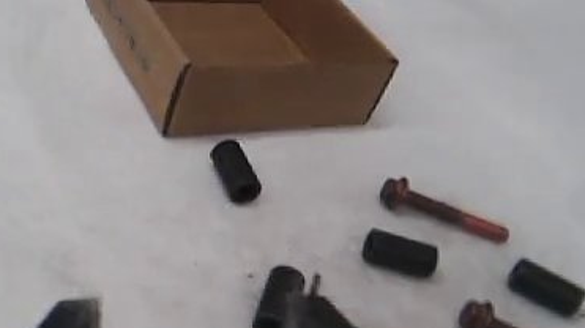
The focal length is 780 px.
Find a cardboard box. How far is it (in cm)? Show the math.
Pixel: (232, 41)
Opposite edges: (100, 29), (391, 54)
Size in the image = √((391 - 100)² + (54 - 29)²) = 292 px
Actual size ≈ 18.1 cm
Depth = focal length × actual size / size in the image = 780 × 18.1 / 292 = 48.3 cm
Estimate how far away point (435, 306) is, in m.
0.383
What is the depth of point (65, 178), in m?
0.386
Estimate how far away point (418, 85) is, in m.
0.557
